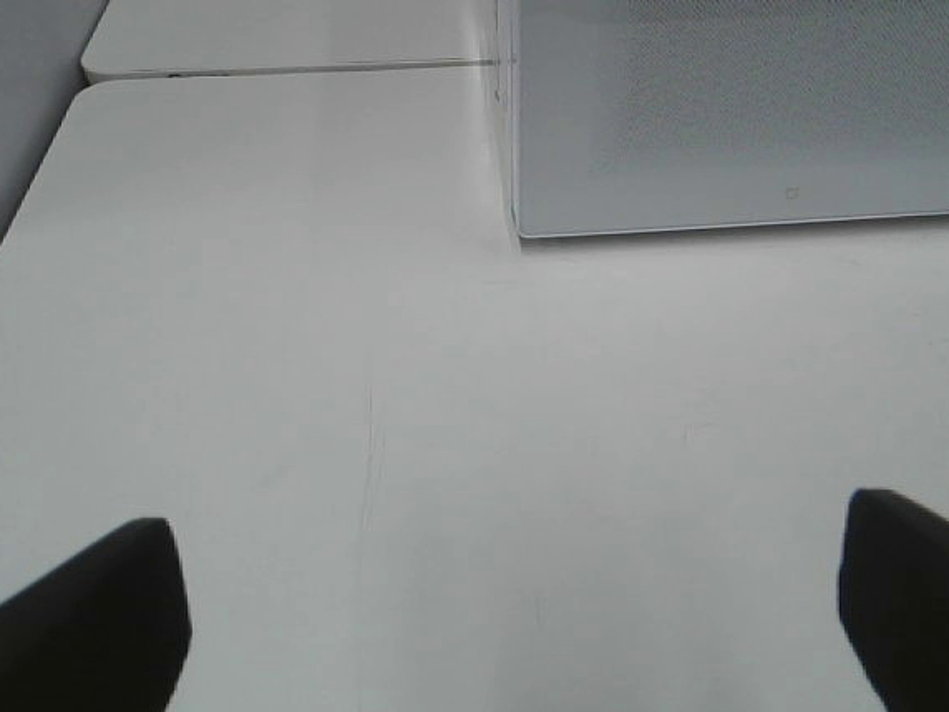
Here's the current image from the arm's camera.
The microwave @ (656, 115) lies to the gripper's right.
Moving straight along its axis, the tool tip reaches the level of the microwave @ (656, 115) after 0.38 meters.
